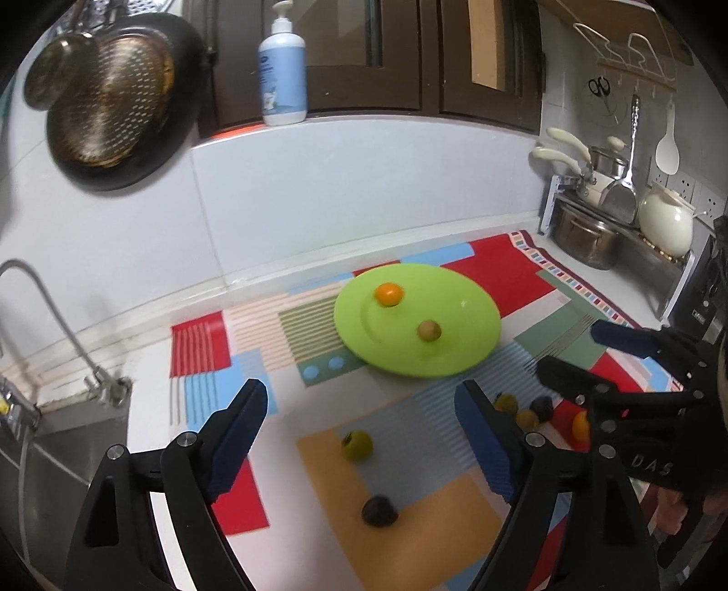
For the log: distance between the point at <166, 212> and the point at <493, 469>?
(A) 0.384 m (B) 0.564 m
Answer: A
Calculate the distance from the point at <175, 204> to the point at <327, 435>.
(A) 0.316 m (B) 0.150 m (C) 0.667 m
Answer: A
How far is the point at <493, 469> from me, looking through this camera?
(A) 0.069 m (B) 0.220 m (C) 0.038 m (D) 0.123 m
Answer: A
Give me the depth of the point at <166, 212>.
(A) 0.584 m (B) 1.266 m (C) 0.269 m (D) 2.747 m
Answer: C
